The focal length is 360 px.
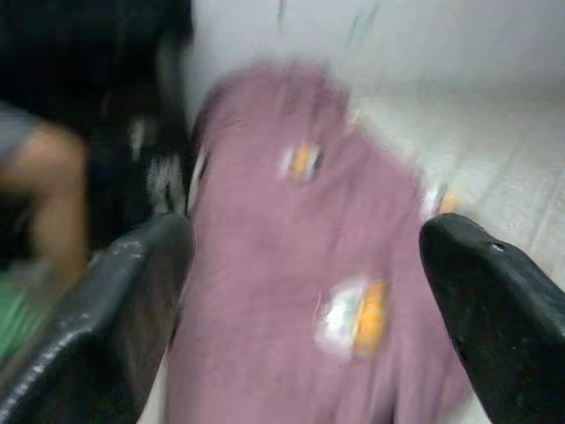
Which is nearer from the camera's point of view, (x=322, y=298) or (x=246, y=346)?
(x=246, y=346)

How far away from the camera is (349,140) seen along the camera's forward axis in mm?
912

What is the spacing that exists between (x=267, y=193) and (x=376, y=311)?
35.0cm

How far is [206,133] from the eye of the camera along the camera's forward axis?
1057 mm

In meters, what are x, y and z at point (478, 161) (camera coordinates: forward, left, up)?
(0.845, -0.460, 0.121)

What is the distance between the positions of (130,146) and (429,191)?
85.0 cm

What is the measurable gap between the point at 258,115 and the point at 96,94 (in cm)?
44.4

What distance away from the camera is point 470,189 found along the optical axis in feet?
2.361

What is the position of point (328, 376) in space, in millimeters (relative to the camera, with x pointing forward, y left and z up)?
(325, -41, -149)

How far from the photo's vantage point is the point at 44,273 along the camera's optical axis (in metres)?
0.862

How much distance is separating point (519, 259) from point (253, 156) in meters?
0.791

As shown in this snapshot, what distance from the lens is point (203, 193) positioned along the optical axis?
0.745 meters

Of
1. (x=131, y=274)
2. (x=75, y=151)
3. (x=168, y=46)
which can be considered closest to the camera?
(x=131, y=274)

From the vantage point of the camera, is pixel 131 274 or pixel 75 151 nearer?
pixel 131 274

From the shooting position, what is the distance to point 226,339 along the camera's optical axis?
38.2 cm

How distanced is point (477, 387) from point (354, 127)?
97.9 centimetres

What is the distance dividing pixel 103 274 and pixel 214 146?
0.884 meters

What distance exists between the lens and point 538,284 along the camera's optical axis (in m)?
0.064

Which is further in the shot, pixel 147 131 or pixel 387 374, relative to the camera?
pixel 147 131

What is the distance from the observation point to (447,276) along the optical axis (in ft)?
0.287

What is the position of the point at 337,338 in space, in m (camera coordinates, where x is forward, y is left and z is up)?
(0.370, -0.055, -0.131)

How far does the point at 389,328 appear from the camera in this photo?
31.9 cm

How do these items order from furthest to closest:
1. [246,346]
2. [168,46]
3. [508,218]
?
[168,46] → [508,218] → [246,346]
